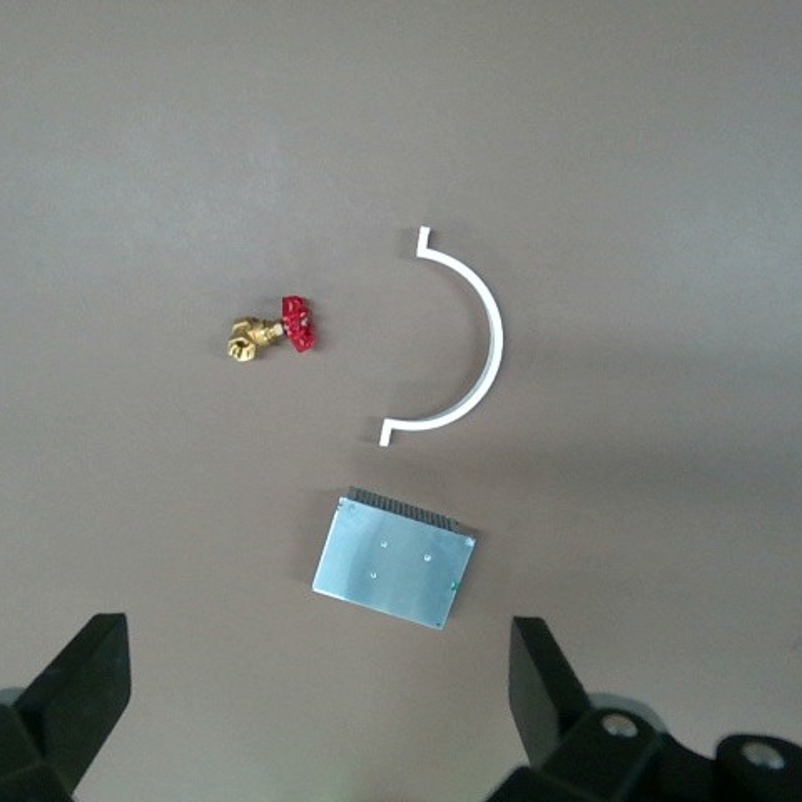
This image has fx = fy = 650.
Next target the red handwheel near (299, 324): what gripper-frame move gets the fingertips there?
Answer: Left: 4.2 centimeters, then up: 9.9 centimeters, then forward: 40.5 centimeters
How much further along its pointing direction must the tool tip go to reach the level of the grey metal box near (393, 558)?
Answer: About 42.7 centimeters
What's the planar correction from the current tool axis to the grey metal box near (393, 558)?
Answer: Right: 4.1 centimeters, then down: 11.5 centimeters
